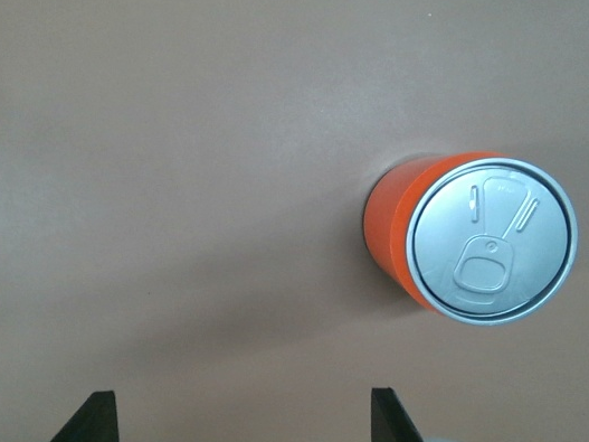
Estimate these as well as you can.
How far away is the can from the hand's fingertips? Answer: ~34.8 cm
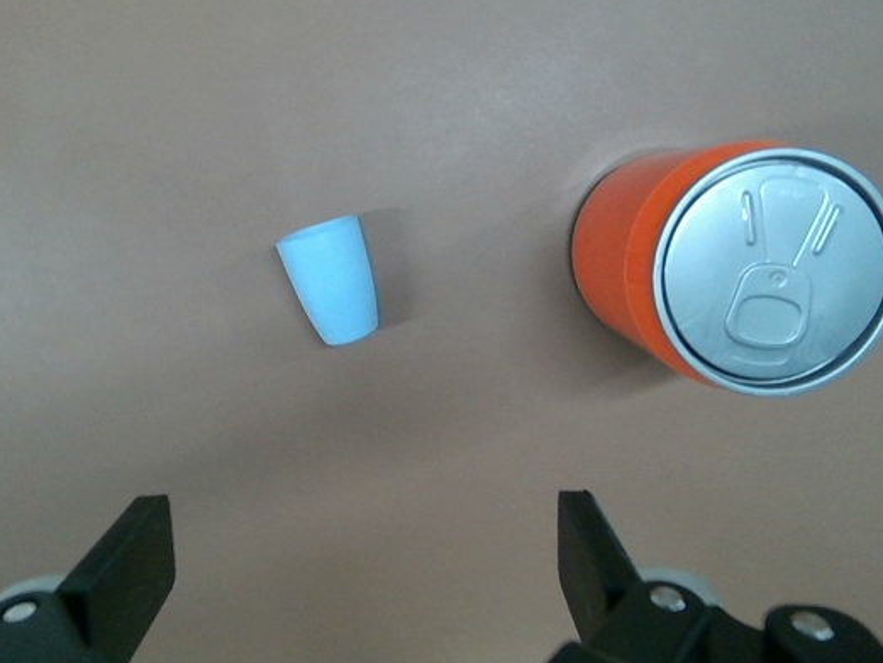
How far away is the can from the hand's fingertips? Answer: ~37.2 cm
